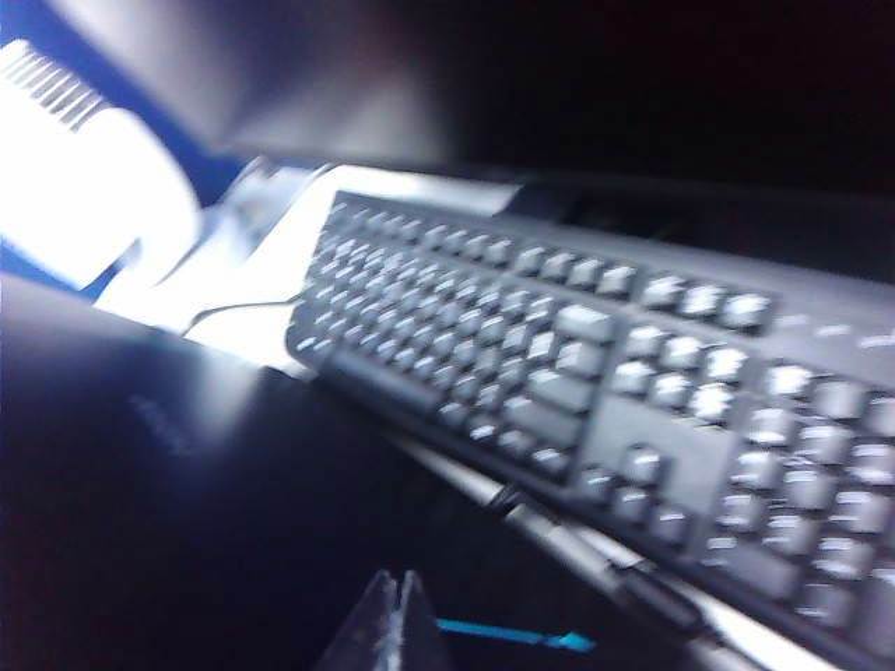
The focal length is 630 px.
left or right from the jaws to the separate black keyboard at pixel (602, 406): right
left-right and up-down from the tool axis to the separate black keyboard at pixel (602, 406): 74 mm to the right; 103 mm down
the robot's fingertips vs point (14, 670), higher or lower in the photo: higher
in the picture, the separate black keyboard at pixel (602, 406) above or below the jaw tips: above
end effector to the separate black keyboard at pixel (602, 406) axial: 175 mm
